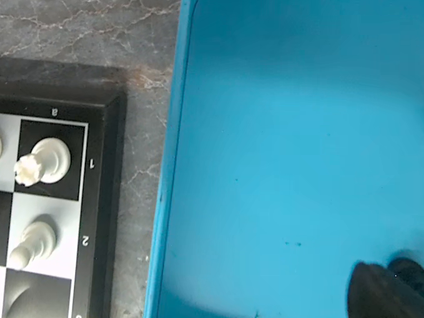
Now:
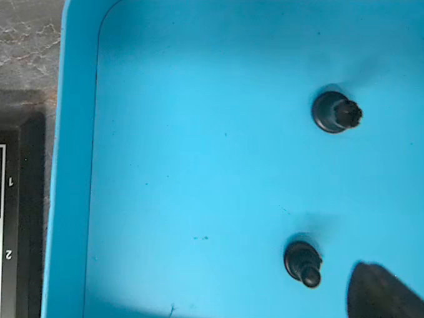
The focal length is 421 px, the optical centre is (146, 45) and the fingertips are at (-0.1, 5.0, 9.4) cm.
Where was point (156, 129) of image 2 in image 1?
[252, 123]
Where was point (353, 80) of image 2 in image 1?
out of view
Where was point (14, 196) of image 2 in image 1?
[94, 179]
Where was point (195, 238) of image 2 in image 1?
[287, 244]
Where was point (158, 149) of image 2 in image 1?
[253, 144]
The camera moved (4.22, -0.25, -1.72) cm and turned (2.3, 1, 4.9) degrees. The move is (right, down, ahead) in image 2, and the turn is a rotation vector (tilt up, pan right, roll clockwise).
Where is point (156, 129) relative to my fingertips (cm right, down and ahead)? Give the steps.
In image 1: (252, 123)
Lens distortion: small
Without the rotation = (252, 123) rotated by (-2.3, -1, -4.9) degrees = (252, 131)
Shift in x = 252 − 156 = 96 px
Pixels from centre = 252 − 146 = 106 px
Depth = (focal length × move right − pixels from centre × move ahead) / shift = (421 × 4.22 − 106 × (-1.72)) / 96 = (1776.62 − (-182.32)) / 96 = 1958.94 / 96 = 20.4 cm
Right of the camera ≈ 0.5 cm
Down from the camera ≈ 3.8 cm
From the fingertips = (right, down, depth) − fingertips = (0.5, 3.8, 20.4) − (-0.1, 5.0, 9.4) = (0.6, -1.2, 11.0) cm
Would closing now pinch that exact spot? no
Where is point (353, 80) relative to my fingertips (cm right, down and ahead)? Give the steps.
In image 1: out of view, so can't triangulate
Depth by eye ≈ 19.5 cm
Right of the camera = (x − centre x) × depth / focal length = (353 − 146) × 19.5 / 421 = 9.6 cm
Down from the camera = (y − centre y) × depth / focal length = (80 − 45) × 19.5 / 421 = 1.6 cm
From the fingertips = (right, down, depth) − fingertips = (9.6, 1.6, 19.5) − (-0.1, 5.0, 9.4) = (9.7, -3.4, 10.1) cm
Would closing now pinch that exact spot? no
